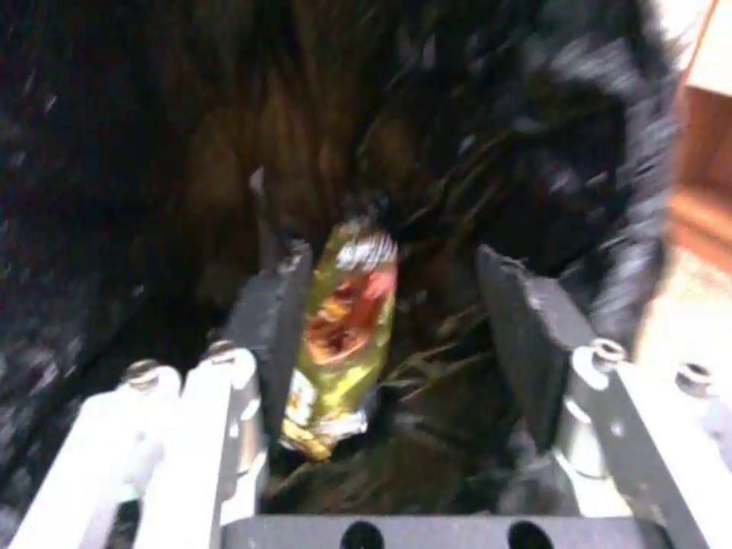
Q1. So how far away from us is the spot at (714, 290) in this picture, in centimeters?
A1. 78.9 cm

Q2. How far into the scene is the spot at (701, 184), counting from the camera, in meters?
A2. 0.991 m

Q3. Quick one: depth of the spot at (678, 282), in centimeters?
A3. 80.6 cm

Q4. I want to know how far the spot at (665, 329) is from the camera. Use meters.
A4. 0.696 m

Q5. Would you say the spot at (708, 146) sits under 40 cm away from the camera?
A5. No

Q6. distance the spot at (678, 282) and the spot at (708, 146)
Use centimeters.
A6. 39.9 cm

